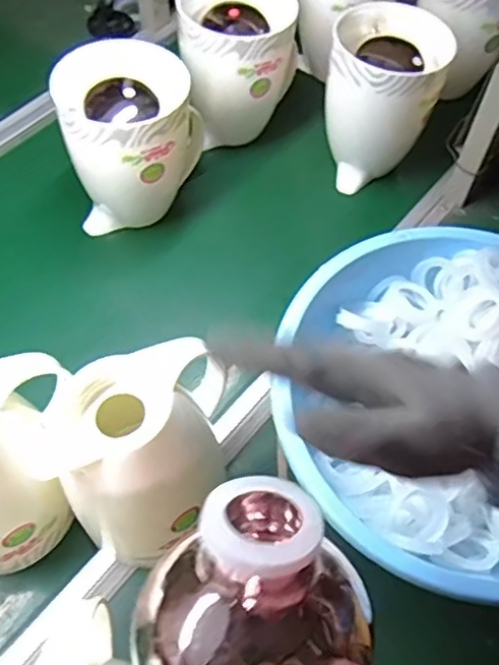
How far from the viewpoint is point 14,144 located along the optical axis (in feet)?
2.725

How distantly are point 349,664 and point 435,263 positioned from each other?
1.509 feet

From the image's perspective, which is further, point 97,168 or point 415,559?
point 97,168

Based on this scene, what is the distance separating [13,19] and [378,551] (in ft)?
3.436

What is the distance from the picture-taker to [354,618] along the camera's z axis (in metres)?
0.331

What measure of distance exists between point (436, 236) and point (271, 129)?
38.1 cm

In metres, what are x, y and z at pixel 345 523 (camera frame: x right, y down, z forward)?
(0.079, 0.157, 0.518)

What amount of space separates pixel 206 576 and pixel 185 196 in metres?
0.681

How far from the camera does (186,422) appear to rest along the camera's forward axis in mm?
532

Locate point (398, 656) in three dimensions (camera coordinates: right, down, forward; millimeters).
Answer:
(140, 302, 584)

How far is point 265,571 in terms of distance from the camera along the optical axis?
282mm

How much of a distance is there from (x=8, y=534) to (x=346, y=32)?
2.423 feet

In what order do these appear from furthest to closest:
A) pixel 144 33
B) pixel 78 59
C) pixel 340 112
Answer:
pixel 144 33, pixel 340 112, pixel 78 59

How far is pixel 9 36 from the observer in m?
1.097

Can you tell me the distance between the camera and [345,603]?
32.9 centimetres

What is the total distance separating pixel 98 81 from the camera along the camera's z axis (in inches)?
28.56

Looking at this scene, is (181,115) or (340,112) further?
(340,112)

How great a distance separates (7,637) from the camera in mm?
592

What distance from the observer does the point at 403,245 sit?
0.675 m

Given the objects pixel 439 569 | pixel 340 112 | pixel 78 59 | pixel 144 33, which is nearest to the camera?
pixel 439 569

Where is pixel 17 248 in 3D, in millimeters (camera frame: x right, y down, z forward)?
(-300, -108, 835)

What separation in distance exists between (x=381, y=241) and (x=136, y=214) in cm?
32.6

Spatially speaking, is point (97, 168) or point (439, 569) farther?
point (97, 168)
